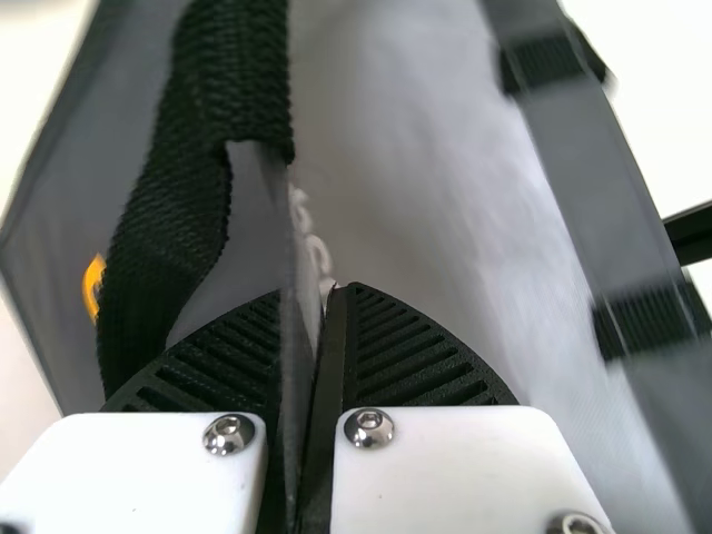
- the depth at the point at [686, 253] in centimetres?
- ~35.2 cm
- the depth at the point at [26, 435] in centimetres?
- ~36.1 cm
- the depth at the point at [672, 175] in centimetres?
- ~35.4 cm
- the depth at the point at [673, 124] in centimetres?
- ~34.9 cm
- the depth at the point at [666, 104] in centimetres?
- ~34.9 cm
